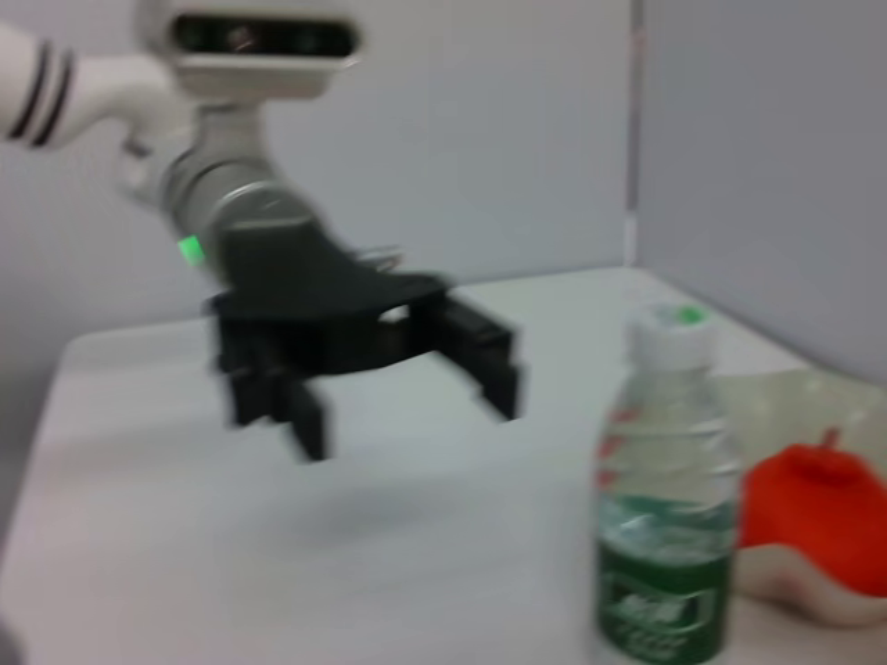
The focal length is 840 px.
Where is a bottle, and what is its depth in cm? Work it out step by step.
Location: (670, 467)
Opposite edges: (598, 484), (741, 487)
Apparent span = sqrt((741 - 598)^2 + (487 - 484)^2) = 143 px
Real span: about 5.6 cm
Distance from the camera = focal length * real span / apparent span = 840 * 5.6 / 143 = 32.9 cm
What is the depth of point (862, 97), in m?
0.604
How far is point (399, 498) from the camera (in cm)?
52.9
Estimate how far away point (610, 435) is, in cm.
34.2
